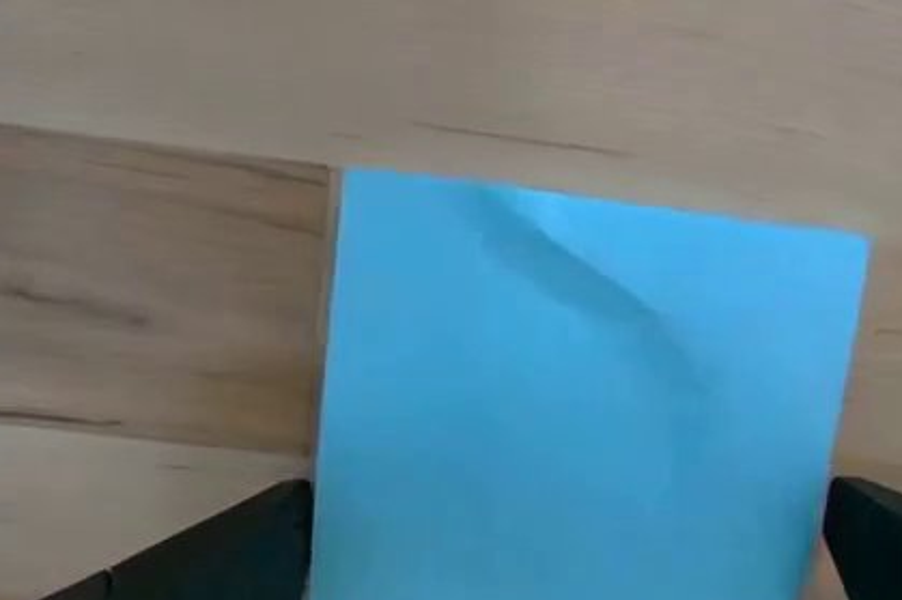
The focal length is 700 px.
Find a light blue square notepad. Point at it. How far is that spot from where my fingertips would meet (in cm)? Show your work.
Where the fingertips would meet: pixel (580, 510), depth: about 10.9 cm
Light blue square notepad: pixel (588, 439), depth: about 10.3 cm
Forward = object depth - fingertip depth = 10.3 - 10.9 = -0.6 cm
Right of the fingertips: about 0.1 cm
Down from the fingertips: about -1.1 cm
Distance = sqrt(forward^2 + right^2 + down^2) = sqrt((-0.6)^2 + 0.1^2 + (-1.1)^2) = 1.3 cm
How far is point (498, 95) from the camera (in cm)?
9.7
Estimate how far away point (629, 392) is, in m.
0.102
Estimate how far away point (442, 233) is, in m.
0.097
